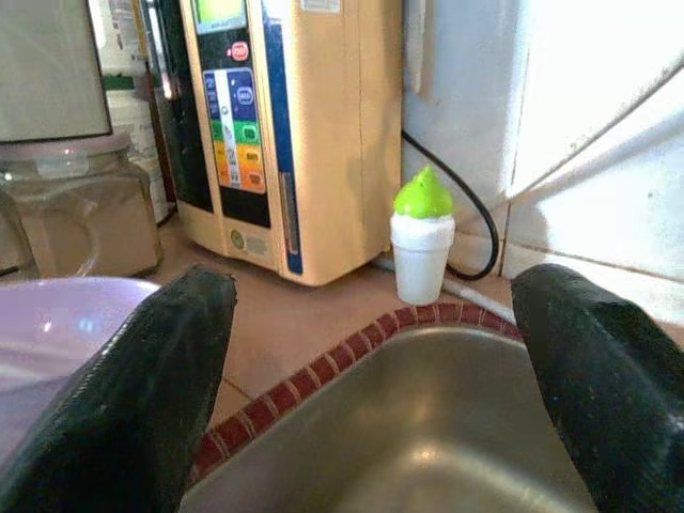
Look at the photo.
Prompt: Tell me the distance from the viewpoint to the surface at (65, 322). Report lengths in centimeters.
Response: It's roughly 27 cm from the lens.

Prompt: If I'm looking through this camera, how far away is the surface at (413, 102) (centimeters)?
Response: About 42 cm.

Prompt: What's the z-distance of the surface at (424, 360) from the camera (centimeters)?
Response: Its depth is about 35 cm.

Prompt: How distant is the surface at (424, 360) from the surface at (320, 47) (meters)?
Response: Close to 0.25 m.

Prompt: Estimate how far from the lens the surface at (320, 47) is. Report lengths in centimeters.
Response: Approximately 31 cm.

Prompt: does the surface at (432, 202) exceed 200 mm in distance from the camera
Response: yes

